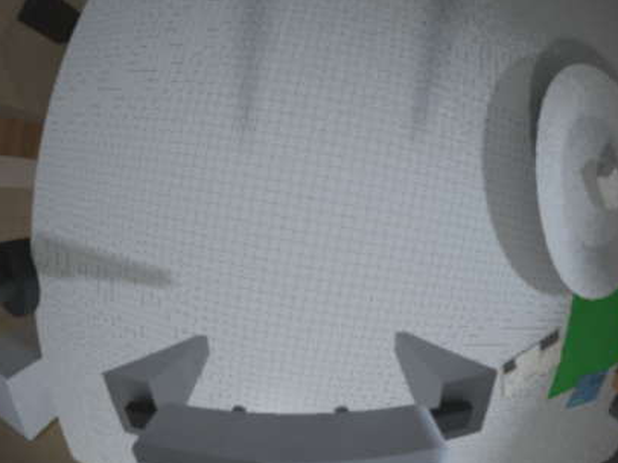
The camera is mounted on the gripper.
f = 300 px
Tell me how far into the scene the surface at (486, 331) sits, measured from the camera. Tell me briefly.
The z-distance from the camera to the surface at (486, 331) is 23.7 cm.
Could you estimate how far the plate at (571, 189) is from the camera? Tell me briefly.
Looking through the camera, the plate at (571, 189) is about 21.8 cm away.
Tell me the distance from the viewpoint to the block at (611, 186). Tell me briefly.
Looking through the camera, the block at (611, 186) is about 19.9 cm away.
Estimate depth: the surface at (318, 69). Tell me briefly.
From where the picture was taken, the surface at (318, 69) is about 21.3 cm away.
